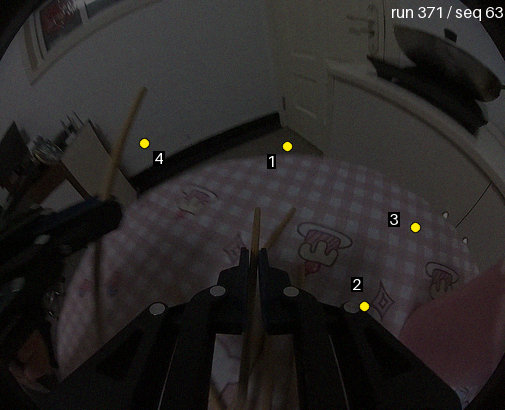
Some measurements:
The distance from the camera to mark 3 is 0.15 m.
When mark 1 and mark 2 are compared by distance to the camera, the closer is mark 2.
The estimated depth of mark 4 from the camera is 1.24 m.
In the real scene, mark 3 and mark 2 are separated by 0.11 m, point to point.
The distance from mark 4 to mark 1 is 1.07 m.
